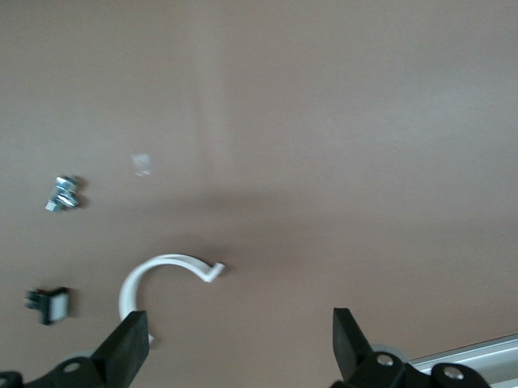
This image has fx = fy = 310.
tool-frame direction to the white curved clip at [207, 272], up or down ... Down
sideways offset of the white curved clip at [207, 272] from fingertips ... Left 6.9 centimeters
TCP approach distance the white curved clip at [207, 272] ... 29.0 centimeters
